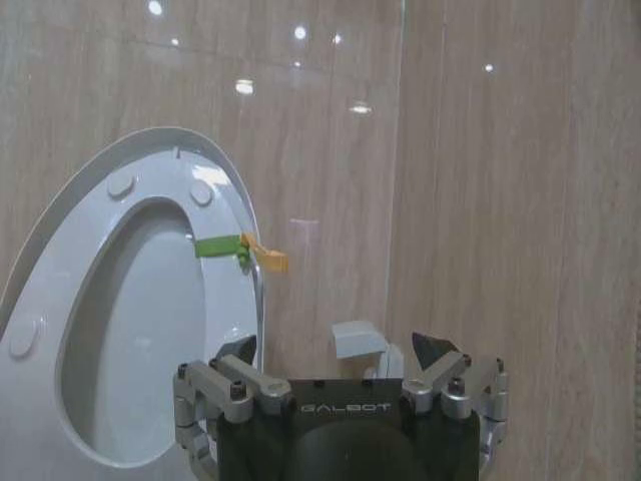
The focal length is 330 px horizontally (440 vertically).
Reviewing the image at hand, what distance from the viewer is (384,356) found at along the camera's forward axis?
683 millimetres

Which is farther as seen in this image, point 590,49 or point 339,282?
point 339,282

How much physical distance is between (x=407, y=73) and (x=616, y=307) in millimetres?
706

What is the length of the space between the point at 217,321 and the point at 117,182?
247 mm

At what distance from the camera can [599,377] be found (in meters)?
0.276

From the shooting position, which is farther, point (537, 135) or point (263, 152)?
point (263, 152)

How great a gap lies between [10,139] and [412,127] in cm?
95.4

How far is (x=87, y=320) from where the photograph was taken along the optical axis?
508 mm

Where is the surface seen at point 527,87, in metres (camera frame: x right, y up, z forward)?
(0.251, 0.146, 0.399)

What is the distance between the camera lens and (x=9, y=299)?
1.624 feet

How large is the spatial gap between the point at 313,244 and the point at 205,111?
1.207ft

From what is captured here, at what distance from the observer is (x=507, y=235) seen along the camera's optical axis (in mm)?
415

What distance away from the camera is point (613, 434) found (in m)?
0.260

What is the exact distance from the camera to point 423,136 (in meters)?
0.728

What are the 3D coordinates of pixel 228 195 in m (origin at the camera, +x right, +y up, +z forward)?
(-0.160, 0.063, 0.548)

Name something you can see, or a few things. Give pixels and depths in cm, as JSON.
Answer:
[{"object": "lid", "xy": [140, 332], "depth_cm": 53.9}]

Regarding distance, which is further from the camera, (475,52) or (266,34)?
(266,34)

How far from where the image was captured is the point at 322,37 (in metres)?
0.852
